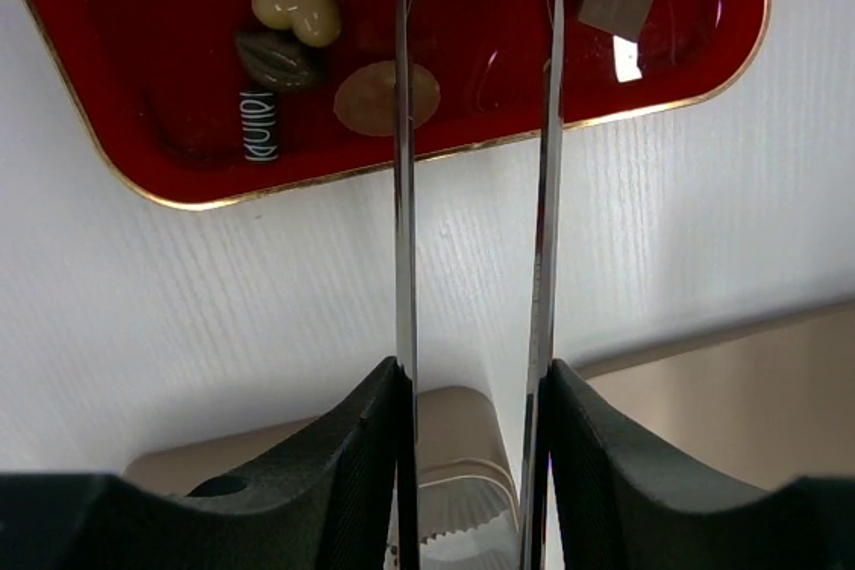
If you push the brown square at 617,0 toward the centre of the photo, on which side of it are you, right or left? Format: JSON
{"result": "right"}
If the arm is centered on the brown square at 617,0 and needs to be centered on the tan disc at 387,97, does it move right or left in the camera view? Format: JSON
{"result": "left"}
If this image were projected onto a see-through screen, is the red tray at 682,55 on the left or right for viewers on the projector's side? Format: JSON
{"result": "right"}
